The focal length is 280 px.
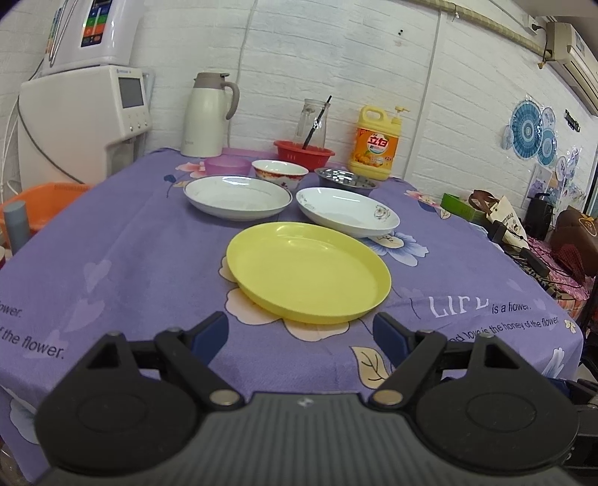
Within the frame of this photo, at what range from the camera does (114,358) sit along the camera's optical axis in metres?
0.07

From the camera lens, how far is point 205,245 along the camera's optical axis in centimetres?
32.1

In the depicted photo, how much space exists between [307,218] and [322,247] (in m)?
0.10

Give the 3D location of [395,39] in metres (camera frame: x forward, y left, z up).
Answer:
(0.757, -0.314, 0.754)

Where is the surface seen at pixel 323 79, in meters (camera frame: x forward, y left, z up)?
(0.812, -0.050, 0.567)

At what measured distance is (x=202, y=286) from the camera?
25.6 centimetres

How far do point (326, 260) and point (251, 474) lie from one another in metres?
0.31

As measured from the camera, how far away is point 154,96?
0.73 m

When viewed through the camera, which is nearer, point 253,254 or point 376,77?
point 253,254

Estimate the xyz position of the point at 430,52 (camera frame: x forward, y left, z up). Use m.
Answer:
(0.792, -0.466, 0.748)

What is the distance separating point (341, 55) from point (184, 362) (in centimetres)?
99.5

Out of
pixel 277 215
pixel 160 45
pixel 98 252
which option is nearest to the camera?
pixel 98 252

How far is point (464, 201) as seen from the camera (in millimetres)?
1036

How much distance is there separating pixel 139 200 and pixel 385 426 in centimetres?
47.7

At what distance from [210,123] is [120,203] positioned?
1.429 ft

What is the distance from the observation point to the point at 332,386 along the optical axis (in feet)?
0.59

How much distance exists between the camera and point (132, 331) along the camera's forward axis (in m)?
0.19

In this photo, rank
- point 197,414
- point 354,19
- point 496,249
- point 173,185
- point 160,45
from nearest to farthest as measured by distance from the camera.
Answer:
point 197,414 → point 173,185 → point 496,249 → point 160,45 → point 354,19

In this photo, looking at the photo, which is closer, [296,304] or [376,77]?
[296,304]

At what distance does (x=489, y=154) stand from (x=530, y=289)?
0.93 m

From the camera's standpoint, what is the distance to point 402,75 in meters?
0.83

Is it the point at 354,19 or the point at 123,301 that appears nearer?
the point at 123,301

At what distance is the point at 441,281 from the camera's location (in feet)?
1.17
